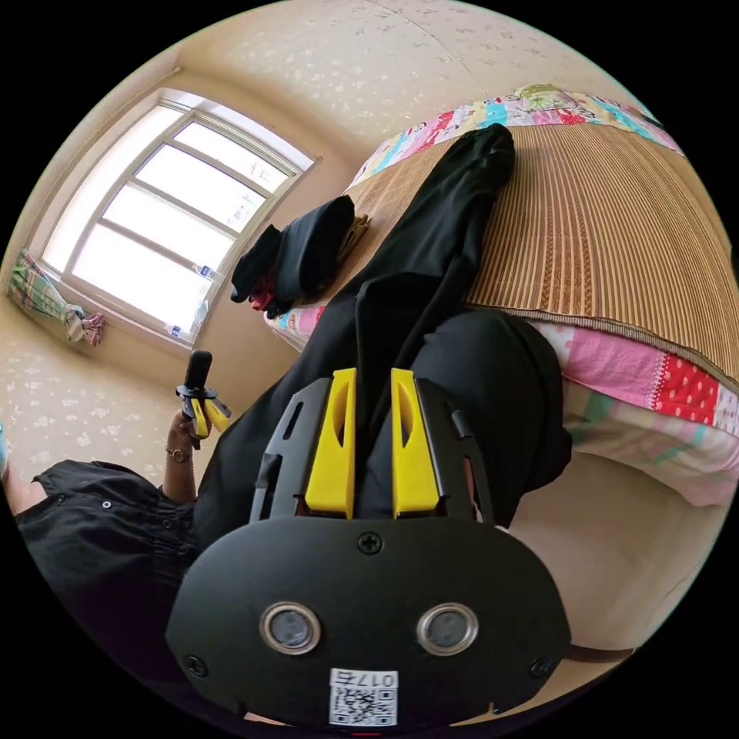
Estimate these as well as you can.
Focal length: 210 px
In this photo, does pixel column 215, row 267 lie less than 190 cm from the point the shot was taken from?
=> yes
